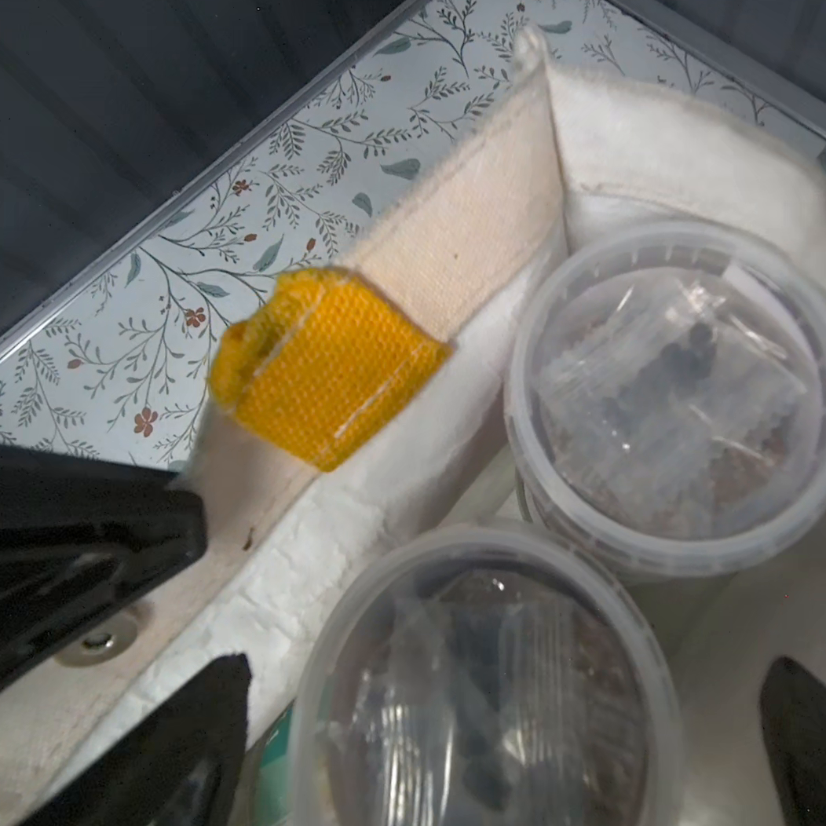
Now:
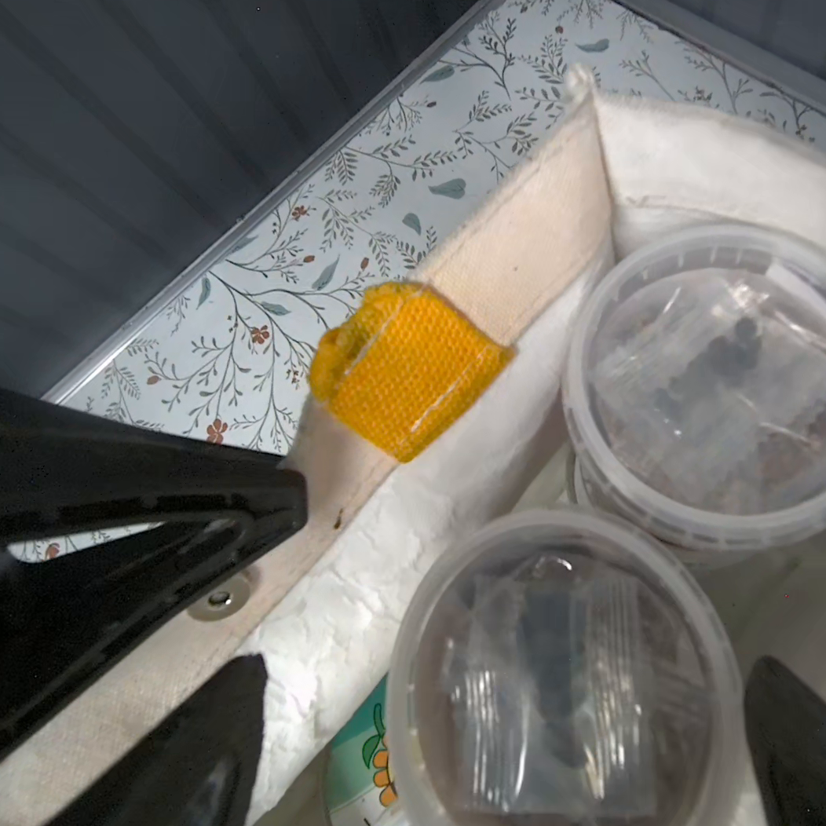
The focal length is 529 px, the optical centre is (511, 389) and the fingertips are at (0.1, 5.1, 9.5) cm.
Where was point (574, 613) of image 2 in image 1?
[503, 639]
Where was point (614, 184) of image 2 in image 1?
[567, 168]
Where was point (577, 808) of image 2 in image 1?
out of view
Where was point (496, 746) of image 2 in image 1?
[414, 789]
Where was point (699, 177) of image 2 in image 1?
[658, 166]
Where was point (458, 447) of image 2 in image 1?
[389, 453]
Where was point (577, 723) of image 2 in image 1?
[504, 762]
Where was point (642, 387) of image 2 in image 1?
[590, 395]
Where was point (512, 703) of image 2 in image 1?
[433, 741]
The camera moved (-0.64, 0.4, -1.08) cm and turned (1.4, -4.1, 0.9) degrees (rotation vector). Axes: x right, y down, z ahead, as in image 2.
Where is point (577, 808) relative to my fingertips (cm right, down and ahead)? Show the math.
Match in image 1: out of view, so can't triangulate
Depth ≈ 9.2 cm
Right of the camera ≈ 1.2 cm
Down from the camera ≈ 6.8 cm
From the fingertips = (right, down, depth) - fingertips = (1.2, 6.8, 9.2) - (0.1, 5.1, 9.5) = (1.1, 1.7, -0.3) cm
Between the fingers? maybe
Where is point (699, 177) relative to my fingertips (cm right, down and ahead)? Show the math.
Match in image 1: (658, 166)
Lens distortion: small
Without the rotation = (658, 166) rotated by (-1.4, 4.1, -0.9) degrees = (694, 174)
Disparity in x = 694 - 699 = -5 px, too small to triangulate
Depth ≈ 10.7 cm
Right of the camera ≈ 3.8 cm
Down from the camera ≈ -4.0 cm
From the fingertips = (right, down, depth) - fingertips = (3.8, -4.0, 10.7) - (0.1, 5.1, 9.5) = (3.7, -9.1, 1.2) cm
Between the fingers? no
